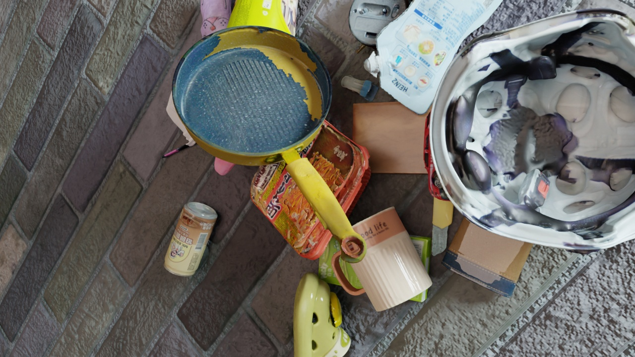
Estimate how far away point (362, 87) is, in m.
0.641
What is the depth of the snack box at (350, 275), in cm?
63.6
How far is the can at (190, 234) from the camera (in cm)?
77.0
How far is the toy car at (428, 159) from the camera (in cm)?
56.6
